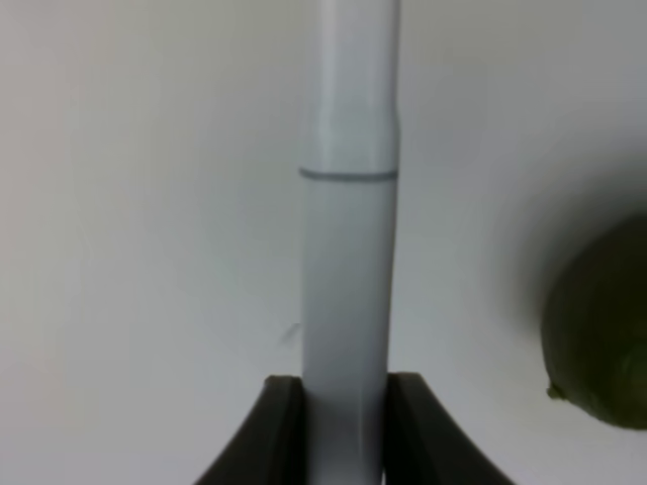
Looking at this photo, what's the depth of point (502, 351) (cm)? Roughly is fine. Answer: Point (502, 351) sits about 21 centimetres away.
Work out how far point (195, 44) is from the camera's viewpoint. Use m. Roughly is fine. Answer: I'd estimate 0.17 metres.
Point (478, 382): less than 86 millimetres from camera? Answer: no
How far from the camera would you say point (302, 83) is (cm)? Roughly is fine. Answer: I'd estimate 17 centimetres.
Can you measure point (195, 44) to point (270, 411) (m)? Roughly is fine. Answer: roughly 0.11 metres
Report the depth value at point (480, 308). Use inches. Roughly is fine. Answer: It's about 8 inches away.
